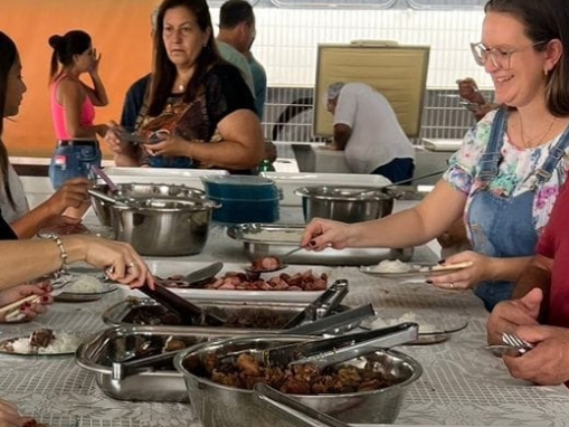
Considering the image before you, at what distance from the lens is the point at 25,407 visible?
4.72 feet

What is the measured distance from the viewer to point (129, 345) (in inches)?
64.5

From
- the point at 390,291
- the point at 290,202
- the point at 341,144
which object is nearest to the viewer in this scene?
the point at 390,291

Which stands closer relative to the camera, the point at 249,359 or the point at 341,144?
the point at 249,359

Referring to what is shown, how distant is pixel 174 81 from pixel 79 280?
152 cm

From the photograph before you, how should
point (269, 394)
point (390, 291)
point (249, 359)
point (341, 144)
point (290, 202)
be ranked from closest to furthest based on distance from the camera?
point (269, 394) → point (249, 359) → point (390, 291) → point (290, 202) → point (341, 144)

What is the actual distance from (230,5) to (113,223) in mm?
2372

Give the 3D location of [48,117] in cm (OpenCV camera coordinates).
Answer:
(-183, -74, 641)

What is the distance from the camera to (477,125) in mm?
2369

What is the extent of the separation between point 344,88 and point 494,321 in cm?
414

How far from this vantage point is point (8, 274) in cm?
162

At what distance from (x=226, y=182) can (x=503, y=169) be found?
3.84ft

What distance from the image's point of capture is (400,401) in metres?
1.33

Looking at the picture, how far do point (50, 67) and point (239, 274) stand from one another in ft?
13.7

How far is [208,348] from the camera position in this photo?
1457 millimetres

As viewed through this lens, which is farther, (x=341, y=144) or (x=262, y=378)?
(x=341, y=144)

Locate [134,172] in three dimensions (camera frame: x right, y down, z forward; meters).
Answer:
(-0.64, -0.17, 3.52)

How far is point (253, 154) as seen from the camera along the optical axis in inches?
136

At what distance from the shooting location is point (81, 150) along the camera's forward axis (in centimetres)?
431

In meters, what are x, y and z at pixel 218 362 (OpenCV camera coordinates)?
(-0.11, 0.26, 1.42)

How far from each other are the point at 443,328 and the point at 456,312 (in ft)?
0.71

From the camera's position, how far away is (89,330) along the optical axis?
1.89 meters

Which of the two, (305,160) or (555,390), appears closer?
(555,390)
